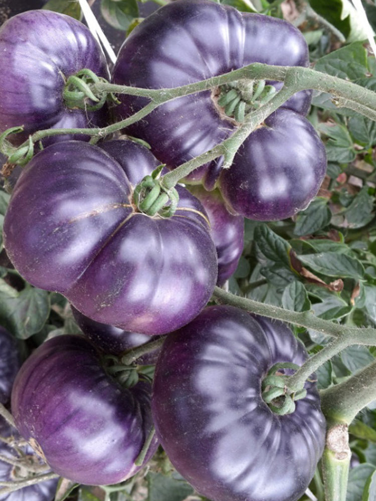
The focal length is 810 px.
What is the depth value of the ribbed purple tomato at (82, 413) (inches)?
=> Approximately 16.7 in.
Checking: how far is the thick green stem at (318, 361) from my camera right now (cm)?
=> Close to 38.3 cm.
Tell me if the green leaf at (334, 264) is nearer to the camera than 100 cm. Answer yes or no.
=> Yes
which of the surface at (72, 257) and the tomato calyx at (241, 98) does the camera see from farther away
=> The tomato calyx at (241, 98) lies farther out.
